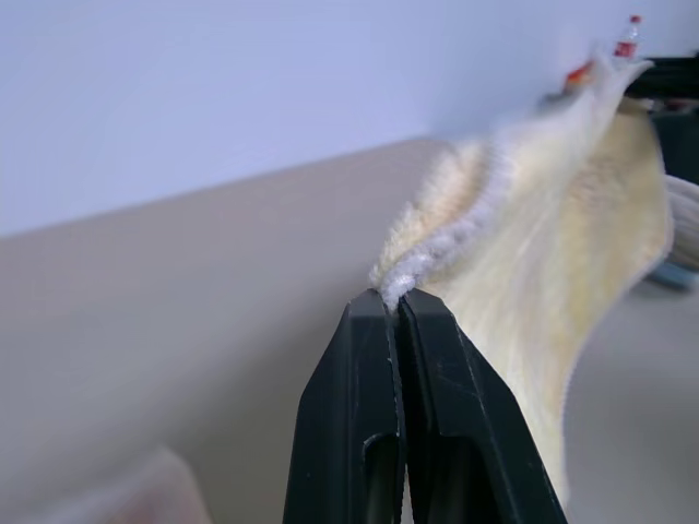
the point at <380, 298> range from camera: 8.6 centimeters
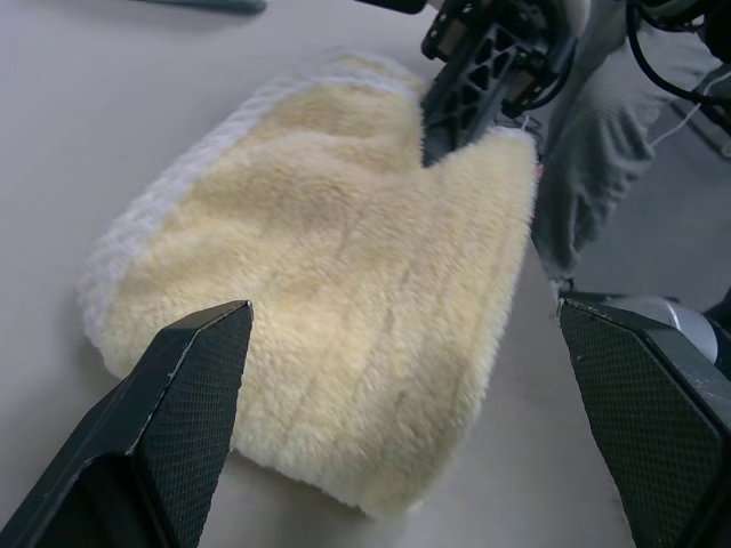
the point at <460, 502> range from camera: 13.7 centimeters
